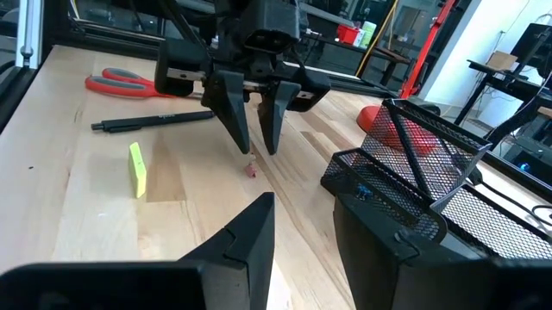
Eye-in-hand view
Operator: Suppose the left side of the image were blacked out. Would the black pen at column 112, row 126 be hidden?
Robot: yes
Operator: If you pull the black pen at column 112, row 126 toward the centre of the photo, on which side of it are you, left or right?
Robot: right
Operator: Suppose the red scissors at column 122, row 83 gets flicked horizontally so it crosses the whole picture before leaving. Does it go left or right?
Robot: right
